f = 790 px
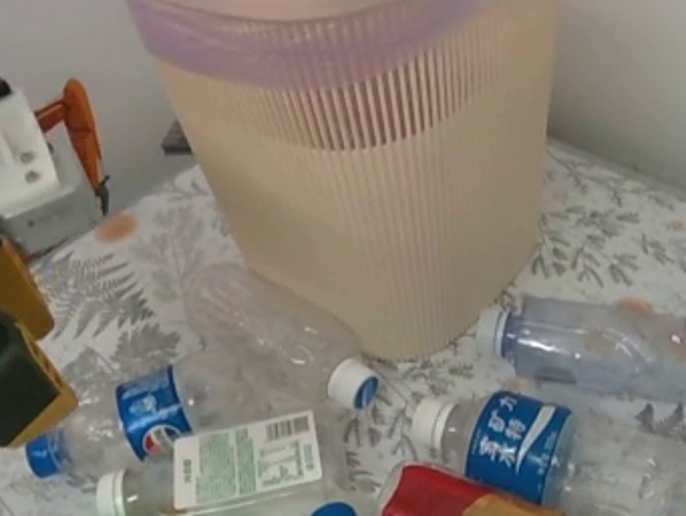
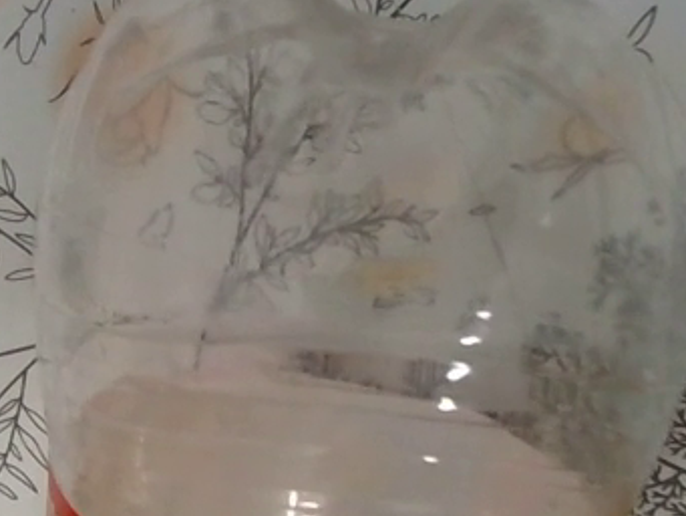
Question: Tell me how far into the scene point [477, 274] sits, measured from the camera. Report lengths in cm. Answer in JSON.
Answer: {"estimate_cm": 10}

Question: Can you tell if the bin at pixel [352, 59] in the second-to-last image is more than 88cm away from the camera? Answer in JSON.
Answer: {"estimate": false}

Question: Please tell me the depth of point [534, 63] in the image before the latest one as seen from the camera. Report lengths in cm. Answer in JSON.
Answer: {"estimate_cm": 50}

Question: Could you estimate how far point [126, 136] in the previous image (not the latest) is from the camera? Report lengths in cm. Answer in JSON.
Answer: {"estimate_cm": 84}

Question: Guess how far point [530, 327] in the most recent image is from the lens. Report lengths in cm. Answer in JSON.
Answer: {"estimate_cm": 10}

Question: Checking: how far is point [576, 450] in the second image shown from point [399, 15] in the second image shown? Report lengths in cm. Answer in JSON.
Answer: {"estimate_cm": 6}

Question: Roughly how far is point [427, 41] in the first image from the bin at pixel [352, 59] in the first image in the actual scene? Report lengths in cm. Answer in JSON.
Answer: {"estimate_cm": 4}

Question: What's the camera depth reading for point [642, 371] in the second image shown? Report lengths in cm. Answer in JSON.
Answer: {"estimate_cm": 11}

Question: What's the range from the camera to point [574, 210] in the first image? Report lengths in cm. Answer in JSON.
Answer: {"estimate_cm": 67}

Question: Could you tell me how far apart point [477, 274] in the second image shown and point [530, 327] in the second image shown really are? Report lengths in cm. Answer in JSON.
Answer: {"estimate_cm": 1}

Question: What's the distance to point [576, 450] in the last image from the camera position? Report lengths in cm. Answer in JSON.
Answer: {"estimate_cm": 11}

